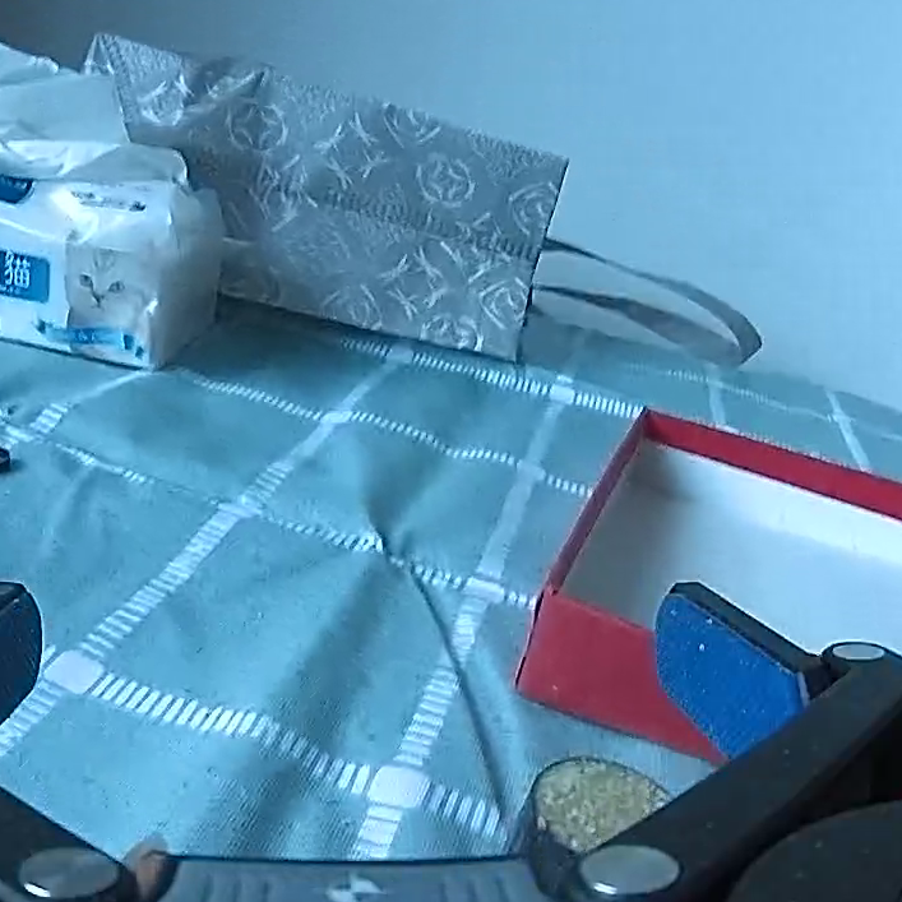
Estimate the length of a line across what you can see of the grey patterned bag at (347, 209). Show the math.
True span ≈ 12.2 cm
Opposite edges: (315, 316), (380, 102)
Span in the image = √((380 - 315)² + (316 - 102)²) = 224 px
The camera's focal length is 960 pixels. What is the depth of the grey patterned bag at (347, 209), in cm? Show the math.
Depth = focal length · true span / span in the image = 960 · 12.2 / 224 = 52.3 cm
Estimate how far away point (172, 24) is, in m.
0.840
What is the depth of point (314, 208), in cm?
52.6
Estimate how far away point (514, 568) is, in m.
0.318
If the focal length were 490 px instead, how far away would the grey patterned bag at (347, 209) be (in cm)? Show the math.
Depth = focal length · true span / span in the image = 490 · 12.2 / 224 = 26.7 cm
